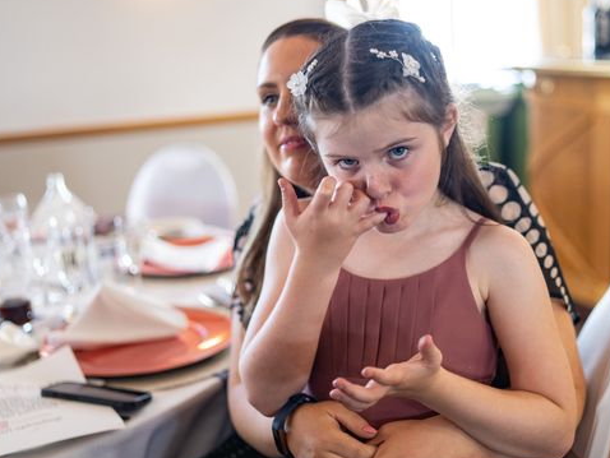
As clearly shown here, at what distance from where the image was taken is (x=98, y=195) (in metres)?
4.42

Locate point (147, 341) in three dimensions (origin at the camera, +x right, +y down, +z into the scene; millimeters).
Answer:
(-278, 198, 1649)

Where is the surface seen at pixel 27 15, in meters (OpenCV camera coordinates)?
(-1.24, -0.95, 4.15)

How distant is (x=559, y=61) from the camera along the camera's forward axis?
12.8ft

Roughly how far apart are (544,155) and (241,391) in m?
2.79

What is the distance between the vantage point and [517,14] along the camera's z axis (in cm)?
545

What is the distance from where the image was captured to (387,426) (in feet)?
3.97

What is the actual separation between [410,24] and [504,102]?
361cm

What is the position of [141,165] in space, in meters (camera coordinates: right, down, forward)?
(-0.80, -0.31, 4.52)

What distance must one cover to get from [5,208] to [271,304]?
1301 mm

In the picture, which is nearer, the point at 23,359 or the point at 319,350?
the point at 319,350

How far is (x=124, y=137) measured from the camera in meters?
4.45

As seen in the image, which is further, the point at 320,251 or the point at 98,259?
the point at 98,259

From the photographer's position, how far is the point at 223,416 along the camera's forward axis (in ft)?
5.26

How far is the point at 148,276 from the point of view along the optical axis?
214 cm

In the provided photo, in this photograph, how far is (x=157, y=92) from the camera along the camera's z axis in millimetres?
4505

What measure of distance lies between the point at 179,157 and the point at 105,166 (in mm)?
1410

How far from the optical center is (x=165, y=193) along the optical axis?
3.12m

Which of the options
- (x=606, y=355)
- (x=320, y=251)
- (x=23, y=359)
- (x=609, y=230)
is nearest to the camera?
(x=320, y=251)

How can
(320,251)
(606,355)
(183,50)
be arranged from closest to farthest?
1. (320,251)
2. (606,355)
3. (183,50)

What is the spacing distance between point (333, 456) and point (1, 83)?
11.2ft

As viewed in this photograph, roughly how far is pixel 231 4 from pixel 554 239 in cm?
194

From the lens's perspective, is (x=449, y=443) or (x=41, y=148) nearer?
(x=449, y=443)
